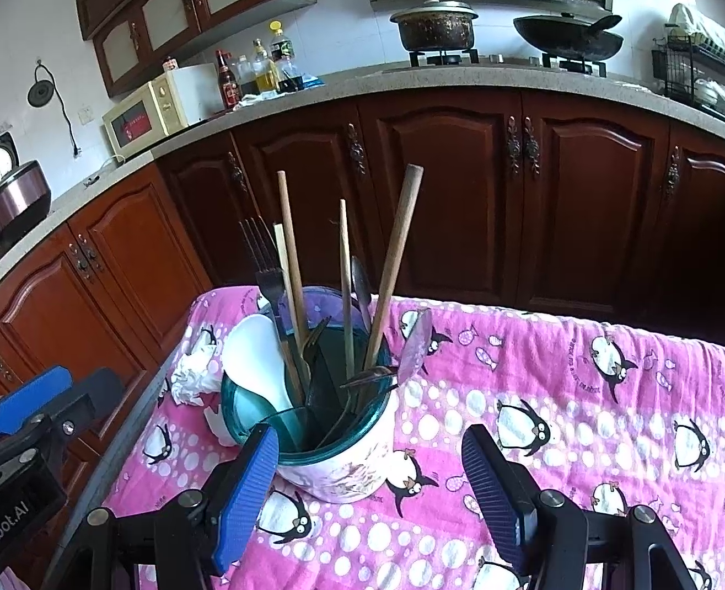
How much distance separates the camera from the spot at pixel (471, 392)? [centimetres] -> Close to 30.0 centimetres.
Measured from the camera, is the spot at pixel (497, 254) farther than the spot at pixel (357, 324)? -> yes
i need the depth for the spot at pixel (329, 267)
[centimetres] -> It's 116.1 centimetres away.
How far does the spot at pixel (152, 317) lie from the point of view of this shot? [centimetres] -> Its depth is about 110.4 centimetres.
